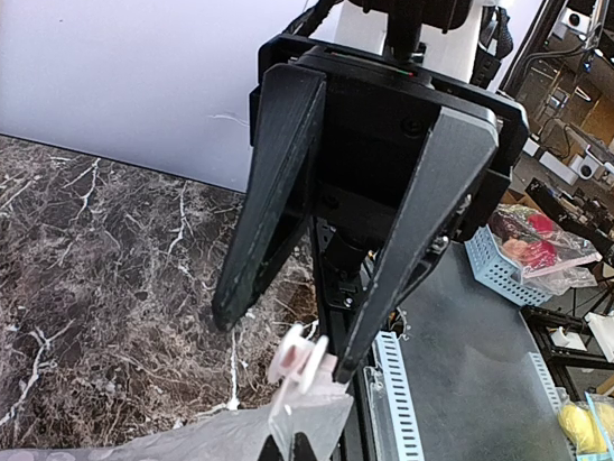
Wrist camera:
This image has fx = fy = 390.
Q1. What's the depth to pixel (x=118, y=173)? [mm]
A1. 615 millimeters

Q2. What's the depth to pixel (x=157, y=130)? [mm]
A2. 684 millimeters

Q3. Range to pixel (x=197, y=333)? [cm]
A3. 43.5 centimeters

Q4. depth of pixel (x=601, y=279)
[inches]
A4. 116.6 inches

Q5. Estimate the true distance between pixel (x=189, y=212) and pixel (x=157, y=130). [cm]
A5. 20.5 centimeters

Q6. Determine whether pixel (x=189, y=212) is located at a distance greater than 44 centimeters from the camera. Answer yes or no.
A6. yes

